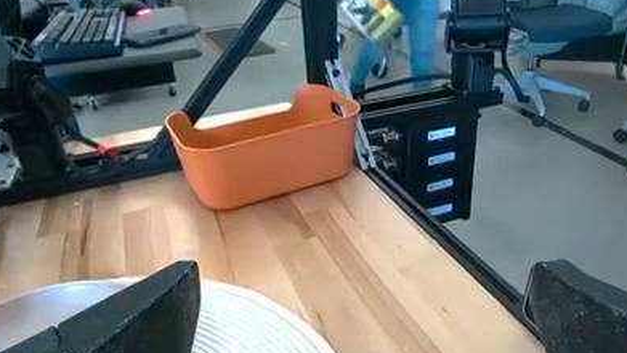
Which of the point at (622, 63) or the point at (496, 39) is the shorter distance from the camera?
point at (496, 39)
What is the Euclidean distance between the point at (311, 310) and the point at (552, 153) (cm)? Number only.
244.4
Compute the depth of the point at (576, 150) in camera coordinates. (in cm) Number only.
255.1
